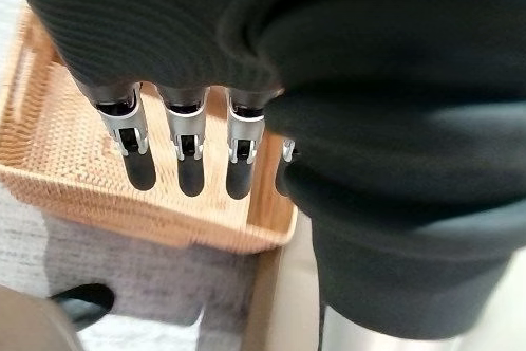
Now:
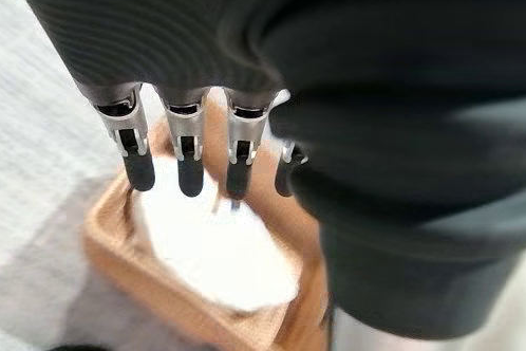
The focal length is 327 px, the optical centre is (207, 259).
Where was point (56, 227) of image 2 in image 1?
out of view
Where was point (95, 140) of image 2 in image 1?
out of view
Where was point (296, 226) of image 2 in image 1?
hidden
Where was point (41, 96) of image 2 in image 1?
out of view
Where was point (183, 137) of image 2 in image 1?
on the gripper
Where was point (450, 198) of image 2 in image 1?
on the gripper
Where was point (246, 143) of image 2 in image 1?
on the gripper
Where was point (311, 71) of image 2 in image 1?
on the gripper
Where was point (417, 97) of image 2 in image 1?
on the gripper
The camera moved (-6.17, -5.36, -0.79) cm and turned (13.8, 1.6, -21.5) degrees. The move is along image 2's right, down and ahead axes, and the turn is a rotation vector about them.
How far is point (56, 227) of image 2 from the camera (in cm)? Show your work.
Same point in image 1: out of view, so can't triangulate
Depth ≈ 56.3 cm
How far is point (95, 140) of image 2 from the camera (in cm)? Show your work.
Same point in image 1: out of view, so can't triangulate
Depth ≈ 62.8 cm
